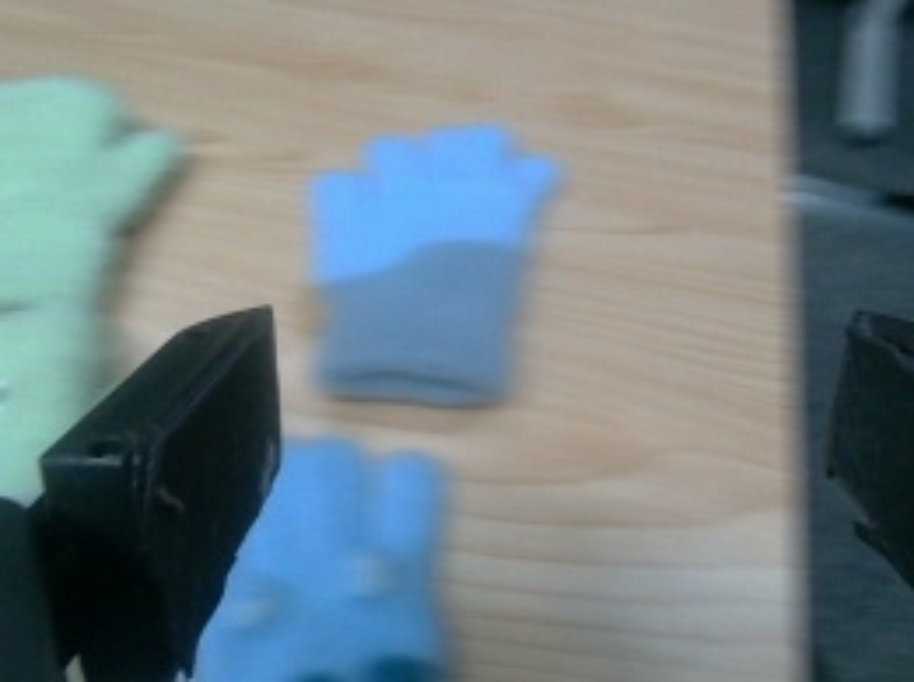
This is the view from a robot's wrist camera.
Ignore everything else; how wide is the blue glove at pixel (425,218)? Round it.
It measures about 0.07 metres.

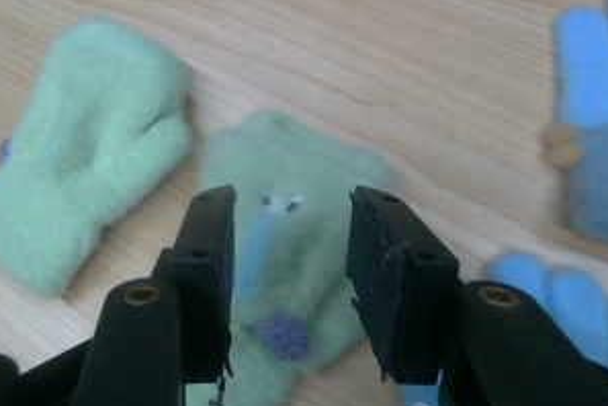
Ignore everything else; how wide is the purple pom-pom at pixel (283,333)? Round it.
It measures about 0.02 metres.

